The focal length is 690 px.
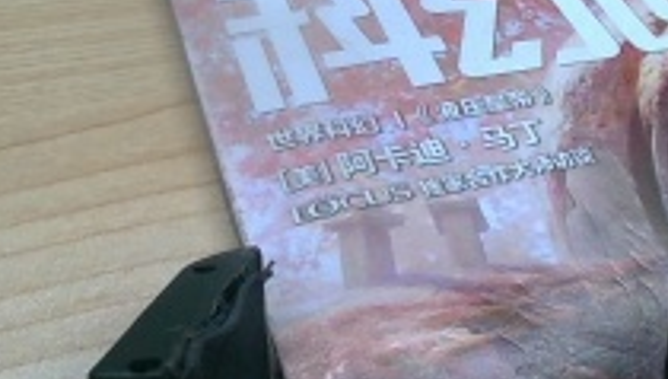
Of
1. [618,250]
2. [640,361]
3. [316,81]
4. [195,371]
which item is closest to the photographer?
[195,371]

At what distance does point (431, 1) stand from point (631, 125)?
0.057 metres

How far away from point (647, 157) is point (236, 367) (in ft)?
0.328

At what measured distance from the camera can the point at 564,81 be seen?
15.4cm

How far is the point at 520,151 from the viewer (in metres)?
0.139

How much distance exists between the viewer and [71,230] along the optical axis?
12.4cm

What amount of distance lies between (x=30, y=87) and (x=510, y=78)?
0.100m

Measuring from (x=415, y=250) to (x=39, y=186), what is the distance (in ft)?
0.223

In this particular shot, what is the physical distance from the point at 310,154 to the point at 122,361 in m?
0.074

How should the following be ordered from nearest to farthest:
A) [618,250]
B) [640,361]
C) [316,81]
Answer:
[640,361] → [618,250] → [316,81]

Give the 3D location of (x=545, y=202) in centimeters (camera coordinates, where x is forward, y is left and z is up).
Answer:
(13.1, -4.1, -0.2)

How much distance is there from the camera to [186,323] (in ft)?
0.247

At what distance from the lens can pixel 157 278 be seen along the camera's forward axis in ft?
0.387

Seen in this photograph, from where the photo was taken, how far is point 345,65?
0.154m

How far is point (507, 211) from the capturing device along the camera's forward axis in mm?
129

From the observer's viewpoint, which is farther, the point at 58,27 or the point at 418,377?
the point at 58,27

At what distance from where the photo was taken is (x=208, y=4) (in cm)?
16.4

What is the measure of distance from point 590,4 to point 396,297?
4.00 inches

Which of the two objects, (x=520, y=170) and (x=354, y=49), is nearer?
(x=520, y=170)

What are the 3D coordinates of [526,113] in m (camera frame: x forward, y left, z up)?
(0.147, -0.041, 0.016)

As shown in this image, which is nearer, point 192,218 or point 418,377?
point 418,377

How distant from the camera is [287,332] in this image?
10.5 centimetres

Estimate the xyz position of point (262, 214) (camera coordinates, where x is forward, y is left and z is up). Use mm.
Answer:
(127, 13, -5)
